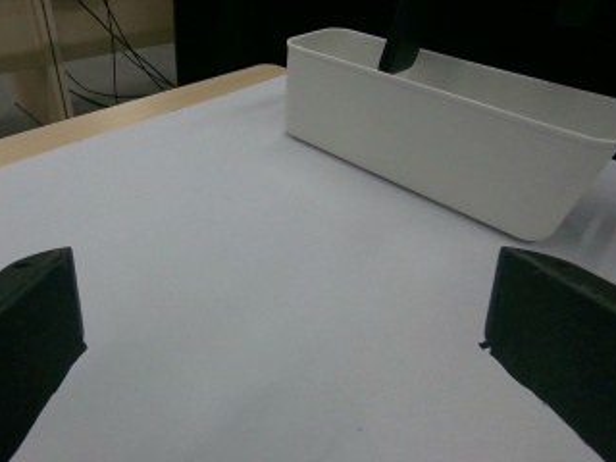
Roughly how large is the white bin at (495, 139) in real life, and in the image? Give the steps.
True size ≈ 25.9 cm
Edge pixels: (287, 96), (596, 176)
Apparent size = sqrt((596 - 287)^2 + (176 - 96)^2) = 319 px
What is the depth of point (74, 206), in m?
0.33
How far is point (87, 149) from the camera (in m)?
0.41
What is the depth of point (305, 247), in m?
0.32
